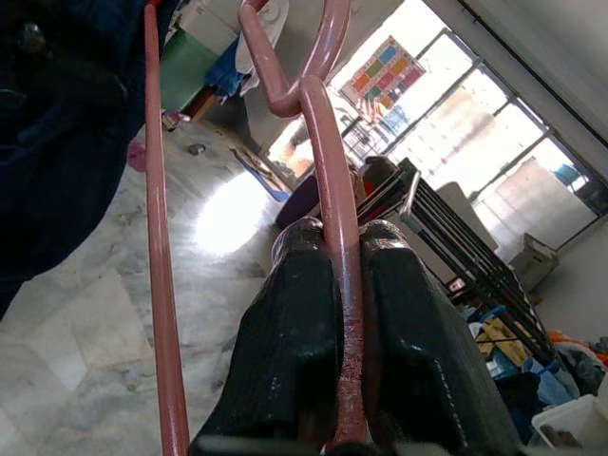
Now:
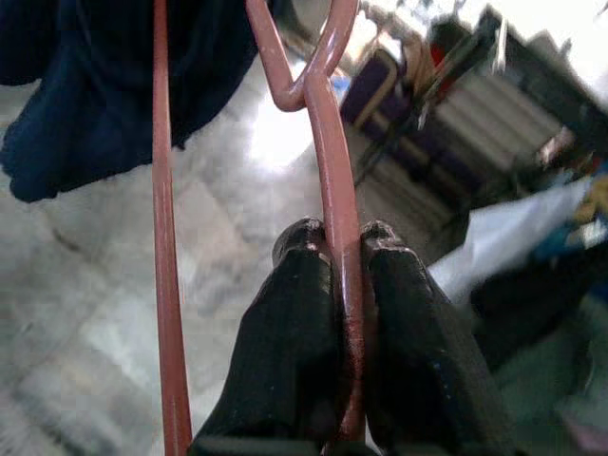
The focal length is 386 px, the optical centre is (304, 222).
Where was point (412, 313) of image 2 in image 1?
on the gripper
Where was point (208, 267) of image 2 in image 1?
[100, 370]
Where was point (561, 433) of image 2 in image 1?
out of view
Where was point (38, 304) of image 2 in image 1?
out of view
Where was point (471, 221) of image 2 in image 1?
hidden
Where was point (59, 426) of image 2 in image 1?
out of view
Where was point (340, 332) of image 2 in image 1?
on the gripper
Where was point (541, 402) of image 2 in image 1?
out of view
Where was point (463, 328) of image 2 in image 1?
on the gripper
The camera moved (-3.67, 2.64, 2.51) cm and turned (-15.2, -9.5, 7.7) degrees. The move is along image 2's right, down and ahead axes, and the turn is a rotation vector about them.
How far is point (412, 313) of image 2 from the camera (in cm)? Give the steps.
Same point in image 1: it moves with the camera, so can't triangulate
Estimated depth ≈ 6.1 cm
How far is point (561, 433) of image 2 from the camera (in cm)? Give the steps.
Same point in image 1: out of view, so can't triangulate
Estimated depth ≈ 78.7 cm
